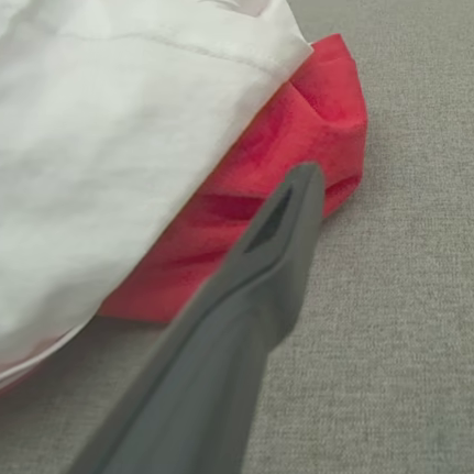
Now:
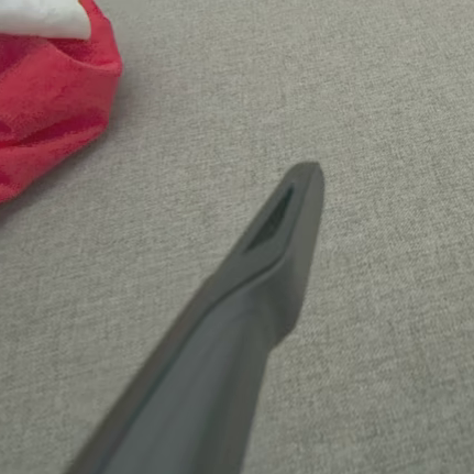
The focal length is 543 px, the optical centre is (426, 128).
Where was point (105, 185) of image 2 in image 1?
[355, 254]
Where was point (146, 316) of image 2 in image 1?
[408, 426]
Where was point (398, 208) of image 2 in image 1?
out of view
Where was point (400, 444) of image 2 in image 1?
out of view
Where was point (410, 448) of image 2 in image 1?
out of view
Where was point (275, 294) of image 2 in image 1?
on the gripper
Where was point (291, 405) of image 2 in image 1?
out of view
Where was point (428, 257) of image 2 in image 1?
out of view
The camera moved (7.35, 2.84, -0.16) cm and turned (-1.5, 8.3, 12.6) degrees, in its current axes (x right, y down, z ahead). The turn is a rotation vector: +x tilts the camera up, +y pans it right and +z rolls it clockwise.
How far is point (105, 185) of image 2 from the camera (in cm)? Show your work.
In image 1: (355, 254)
Lens distortion: small
Without the rotation = (355, 254) rotated by (1.5, -8.3, -12.6) degrees = (303, 264)
Disparity in x = 303 - 105 = 198 px
Pixels from centre = 303 - 426 = -123 px
Depth = (focal length * move right - pixels from centre * move ahead) / disparity = (543 * 7.35 - (-123) * (-0.16)) / 198 = (3991.05 - 19.68) / 198 = 3971.37 / 198 = 20.1 cm
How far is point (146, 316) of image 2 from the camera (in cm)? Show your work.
In image 1: (408, 426)
Lens distortion: small
Without the rotation = (408, 426) rotated by (1.5, -8.3, -12.6) degrees = (394, 415)
Disparity in x = 394 - 146 = 248 px
Pixels from centre = 394 - 426 = -32 px
Depth = (focal length * move right - pixels from centre * move ahead) / disparity = (543 * 7.35 - (-32) * (-0.16)) / 248 = (3991.05 - 5.12) / 248 = 3985.93 / 248 = 16.1 cm
